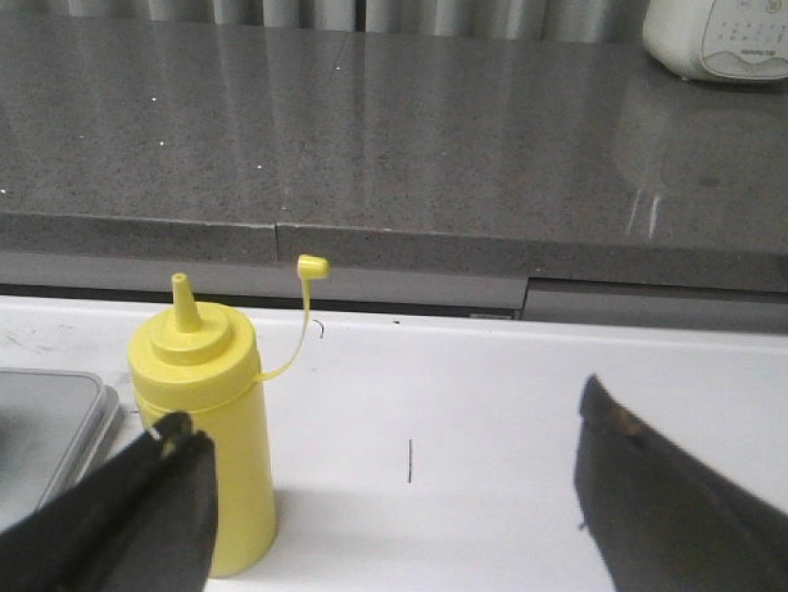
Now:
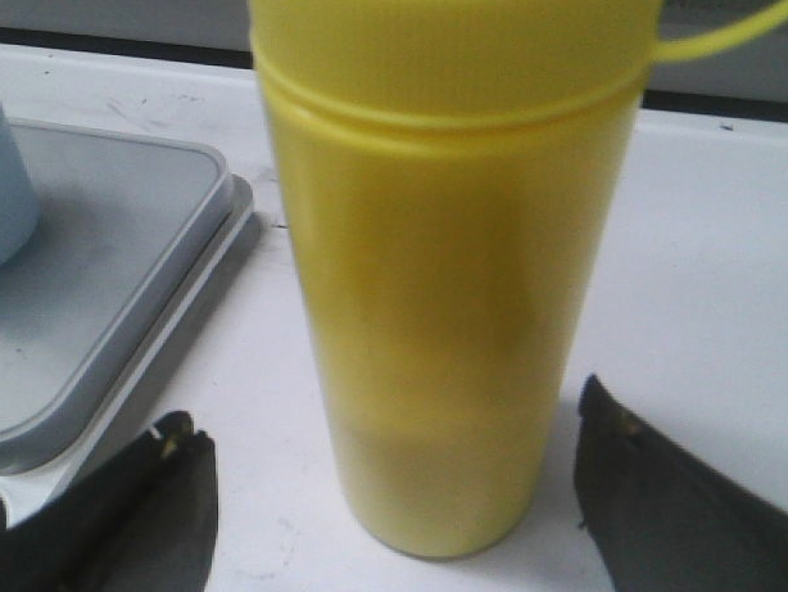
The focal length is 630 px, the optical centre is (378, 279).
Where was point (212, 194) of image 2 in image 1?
[96, 403]
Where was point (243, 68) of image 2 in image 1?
[100, 300]
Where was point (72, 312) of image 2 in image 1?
[25, 482]
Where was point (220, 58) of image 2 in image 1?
[85, 294]
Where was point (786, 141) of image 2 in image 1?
[422, 329]
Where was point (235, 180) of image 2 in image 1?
[107, 389]
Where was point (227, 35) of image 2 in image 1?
[91, 281]
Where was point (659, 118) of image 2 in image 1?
[359, 319]
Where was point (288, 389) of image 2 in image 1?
hidden
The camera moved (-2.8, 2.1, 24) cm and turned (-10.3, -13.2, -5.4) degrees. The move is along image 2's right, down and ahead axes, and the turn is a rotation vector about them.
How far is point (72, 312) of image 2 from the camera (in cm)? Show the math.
In image 1: (25, 482)
Lens distortion: small
Without the rotation = (25, 482) rotated by (10.3, 13.2, 5.4) degrees = (195, 326)
Shift in x = 195 - 72 = 123 px
Pixels from centre = 195 - 378 = -183 px
Depth = (focal length * move right - pixels from centre * move ahead) / shift = (630 * (-2.8) - (-183) * 24) / 123 = (-1764 - (-4392)) / 123 = 2628 / 123 = 21.4 cm
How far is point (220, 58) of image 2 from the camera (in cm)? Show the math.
In image 1: (85, 294)
Lens distortion: small
Without the rotation = (85, 294) rotated by (10.3, 13.2, 5.4) degrees = (249, 163)
Shift in y = 163 - 58 = 105 px
Pixels from centre = 163 - 279 = -116 px
Depth = (focal length * move down - pixels from centre * move ahead) / shift = (630 * 2.1 - (-116) * 24) / 105 = (1323 - (-2784)) / 105 = 4107 / 105 = 39.1 cm
